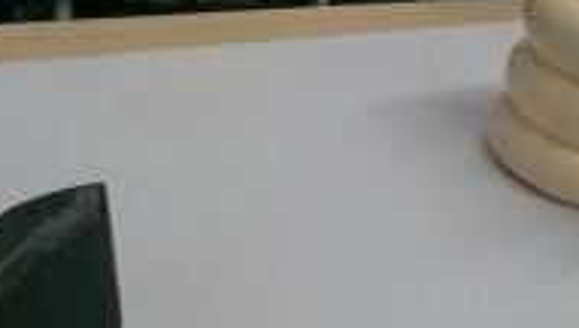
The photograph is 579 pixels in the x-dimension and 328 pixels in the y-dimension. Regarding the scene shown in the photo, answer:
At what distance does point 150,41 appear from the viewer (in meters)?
0.42

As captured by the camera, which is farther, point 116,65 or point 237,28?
point 237,28

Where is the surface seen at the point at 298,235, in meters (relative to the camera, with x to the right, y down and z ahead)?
(0.005, 0.031, 0.286)

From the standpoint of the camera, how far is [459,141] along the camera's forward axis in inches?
14.57

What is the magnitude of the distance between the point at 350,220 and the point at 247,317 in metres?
0.07

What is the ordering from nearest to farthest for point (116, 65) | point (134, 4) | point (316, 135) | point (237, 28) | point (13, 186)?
point (13, 186)
point (316, 135)
point (116, 65)
point (237, 28)
point (134, 4)

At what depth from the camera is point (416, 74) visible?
0.44m

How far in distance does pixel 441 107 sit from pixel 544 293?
15.9cm

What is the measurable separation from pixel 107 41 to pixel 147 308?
0.22 m

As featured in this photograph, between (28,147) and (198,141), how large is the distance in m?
0.07

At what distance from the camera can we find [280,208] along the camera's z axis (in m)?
0.30

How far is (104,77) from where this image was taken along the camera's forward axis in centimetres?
37.4

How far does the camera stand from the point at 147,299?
246mm

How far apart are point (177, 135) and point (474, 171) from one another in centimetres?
15.6

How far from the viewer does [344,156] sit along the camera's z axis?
34.1cm

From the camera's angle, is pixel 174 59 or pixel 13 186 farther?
pixel 174 59

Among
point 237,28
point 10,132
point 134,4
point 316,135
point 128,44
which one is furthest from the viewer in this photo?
point 134,4

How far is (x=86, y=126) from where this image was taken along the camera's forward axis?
0.33m

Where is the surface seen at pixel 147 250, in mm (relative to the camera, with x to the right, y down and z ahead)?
(-54, 34, 267)

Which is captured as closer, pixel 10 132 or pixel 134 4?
pixel 10 132

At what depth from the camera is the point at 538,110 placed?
31.7cm

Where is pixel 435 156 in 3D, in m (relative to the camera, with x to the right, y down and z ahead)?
(0.080, -0.004, 0.354)

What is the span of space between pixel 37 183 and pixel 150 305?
0.281 ft
